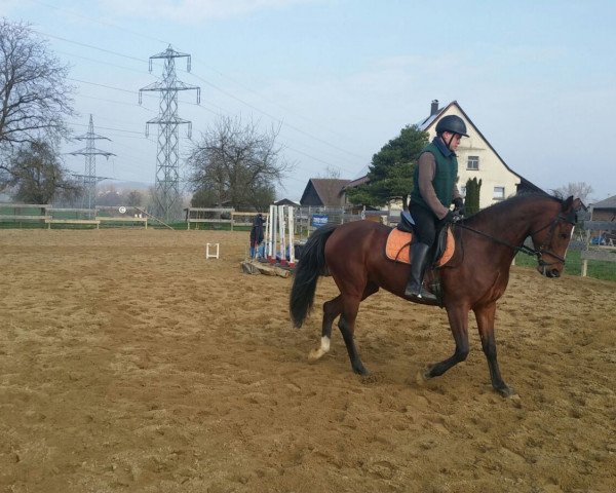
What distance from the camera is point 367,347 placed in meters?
6.78

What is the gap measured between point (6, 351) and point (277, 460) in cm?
403

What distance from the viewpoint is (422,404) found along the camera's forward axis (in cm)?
473

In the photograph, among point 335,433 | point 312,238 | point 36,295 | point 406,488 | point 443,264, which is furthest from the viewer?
point 36,295

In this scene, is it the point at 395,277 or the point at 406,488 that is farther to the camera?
the point at 395,277

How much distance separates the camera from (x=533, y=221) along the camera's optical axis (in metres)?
5.16

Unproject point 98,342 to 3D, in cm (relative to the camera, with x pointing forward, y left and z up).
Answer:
(644, 268, -123)

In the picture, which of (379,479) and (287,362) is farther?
(287,362)

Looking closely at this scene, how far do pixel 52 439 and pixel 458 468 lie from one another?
9.75ft

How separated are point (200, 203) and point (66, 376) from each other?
4599 centimetres

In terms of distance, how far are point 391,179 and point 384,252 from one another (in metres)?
32.0

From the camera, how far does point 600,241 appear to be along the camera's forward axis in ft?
89.4

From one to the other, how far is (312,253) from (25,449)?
12.0 feet

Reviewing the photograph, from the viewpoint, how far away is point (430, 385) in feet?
17.2

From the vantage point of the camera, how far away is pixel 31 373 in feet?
17.1

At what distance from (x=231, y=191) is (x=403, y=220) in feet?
146

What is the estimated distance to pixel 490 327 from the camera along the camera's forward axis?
5.24 m

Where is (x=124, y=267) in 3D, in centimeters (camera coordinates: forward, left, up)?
(1381, 502, -58)

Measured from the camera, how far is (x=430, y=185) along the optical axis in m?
5.12

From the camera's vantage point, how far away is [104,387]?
16.0 ft

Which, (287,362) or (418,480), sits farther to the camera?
(287,362)

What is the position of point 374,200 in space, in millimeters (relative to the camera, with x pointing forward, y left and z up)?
(38062, -4997, 3447)

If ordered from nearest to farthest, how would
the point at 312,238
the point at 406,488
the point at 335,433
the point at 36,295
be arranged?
the point at 406,488 → the point at 335,433 → the point at 312,238 → the point at 36,295
